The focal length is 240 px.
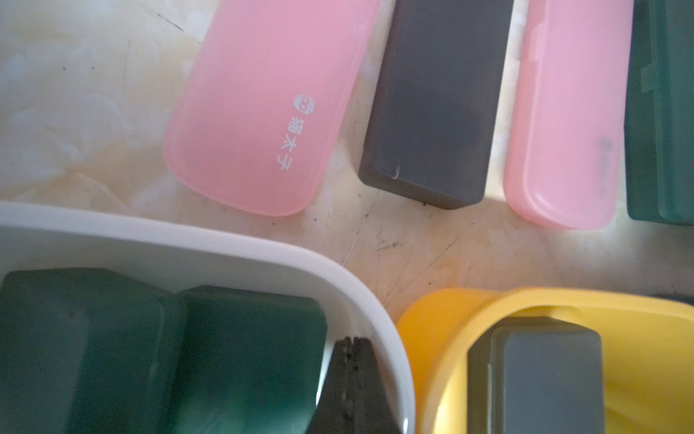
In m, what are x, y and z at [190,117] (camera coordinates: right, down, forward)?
(-0.074, -0.042, 0.113)

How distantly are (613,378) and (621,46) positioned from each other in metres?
0.203

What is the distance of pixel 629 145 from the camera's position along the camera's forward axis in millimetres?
184

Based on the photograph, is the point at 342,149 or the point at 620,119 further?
the point at 620,119

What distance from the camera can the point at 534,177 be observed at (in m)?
0.150

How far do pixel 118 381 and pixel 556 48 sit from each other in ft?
0.869

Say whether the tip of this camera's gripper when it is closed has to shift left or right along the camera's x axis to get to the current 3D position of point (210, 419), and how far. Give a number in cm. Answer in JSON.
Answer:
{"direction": "left", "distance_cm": 5.2}

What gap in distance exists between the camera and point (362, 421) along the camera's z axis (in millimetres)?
59

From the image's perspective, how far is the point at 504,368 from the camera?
123 millimetres

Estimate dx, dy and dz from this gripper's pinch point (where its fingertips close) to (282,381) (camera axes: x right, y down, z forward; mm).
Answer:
(-27, 12, 2)

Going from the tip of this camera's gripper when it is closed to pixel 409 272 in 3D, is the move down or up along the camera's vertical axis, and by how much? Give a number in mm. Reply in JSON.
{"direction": "up", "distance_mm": 18}

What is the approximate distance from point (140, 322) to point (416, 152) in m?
0.127

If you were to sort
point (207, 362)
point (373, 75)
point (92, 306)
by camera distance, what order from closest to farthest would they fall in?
1. point (92, 306)
2. point (207, 362)
3. point (373, 75)

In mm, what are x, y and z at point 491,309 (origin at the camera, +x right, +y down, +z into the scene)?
(48, 30, 82)

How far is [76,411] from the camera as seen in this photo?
6.1 centimetres

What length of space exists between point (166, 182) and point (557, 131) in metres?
0.228

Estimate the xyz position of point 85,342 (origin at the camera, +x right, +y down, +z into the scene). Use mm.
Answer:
(-68, 31, 63)

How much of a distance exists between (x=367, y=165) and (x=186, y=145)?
0.086 m

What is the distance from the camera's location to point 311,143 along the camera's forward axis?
12.3 centimetres

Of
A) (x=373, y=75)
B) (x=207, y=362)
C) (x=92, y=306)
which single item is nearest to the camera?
(x=92, y=306)

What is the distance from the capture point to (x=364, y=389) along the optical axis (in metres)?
0.069

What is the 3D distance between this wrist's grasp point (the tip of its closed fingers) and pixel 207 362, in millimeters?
54

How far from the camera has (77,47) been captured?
0.394 ft

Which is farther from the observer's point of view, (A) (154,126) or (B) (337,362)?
(A) (154,126)

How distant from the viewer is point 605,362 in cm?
14.2

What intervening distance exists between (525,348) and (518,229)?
70 mm

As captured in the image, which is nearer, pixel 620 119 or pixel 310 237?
pixel 310 237
